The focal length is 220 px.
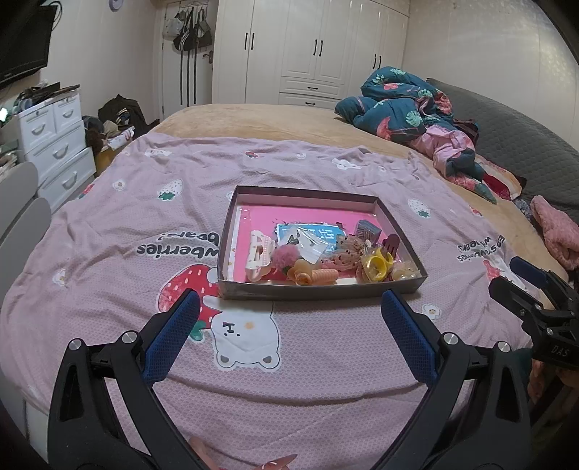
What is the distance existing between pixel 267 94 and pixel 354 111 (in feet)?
4.829

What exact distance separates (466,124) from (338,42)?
69.37 inches

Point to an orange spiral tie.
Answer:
(324,277)

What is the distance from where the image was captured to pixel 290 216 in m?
0.422

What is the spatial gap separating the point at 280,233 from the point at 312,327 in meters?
0.173

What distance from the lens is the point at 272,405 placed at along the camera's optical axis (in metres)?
0.171

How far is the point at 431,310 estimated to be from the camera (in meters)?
0.275

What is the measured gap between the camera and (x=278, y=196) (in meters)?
0.436

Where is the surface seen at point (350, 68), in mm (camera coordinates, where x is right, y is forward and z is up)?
(758, 2130, 1995)

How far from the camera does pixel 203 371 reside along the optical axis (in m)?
0.186

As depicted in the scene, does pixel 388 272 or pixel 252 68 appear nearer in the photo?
pixel 388 272

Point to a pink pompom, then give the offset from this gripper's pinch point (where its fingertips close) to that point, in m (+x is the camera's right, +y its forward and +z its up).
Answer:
(284, 256), offset (-0.005, 0.148, 0.003)

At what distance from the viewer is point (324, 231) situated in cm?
39.5

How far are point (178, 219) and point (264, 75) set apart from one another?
2490mm

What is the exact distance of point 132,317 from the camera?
0.685 ft

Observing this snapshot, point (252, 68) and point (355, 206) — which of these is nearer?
point (355, 206)

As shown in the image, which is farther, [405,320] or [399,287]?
[399,287]

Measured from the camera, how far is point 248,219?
0.397 m

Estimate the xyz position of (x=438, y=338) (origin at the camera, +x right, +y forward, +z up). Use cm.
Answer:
(5.8, 6.5, -4.2)
